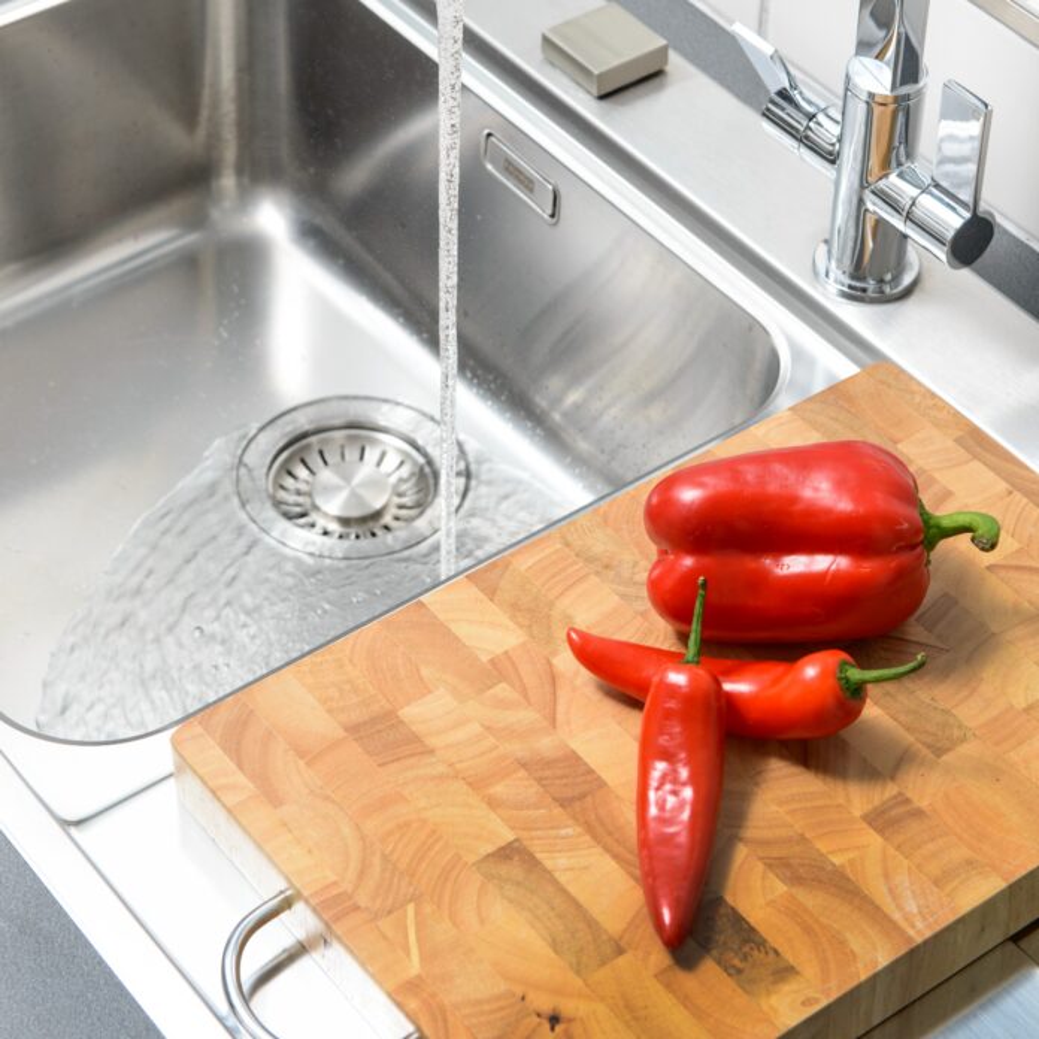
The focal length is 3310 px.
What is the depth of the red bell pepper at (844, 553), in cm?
118.6
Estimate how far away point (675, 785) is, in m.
1.137
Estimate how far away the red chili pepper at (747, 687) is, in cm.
115.8
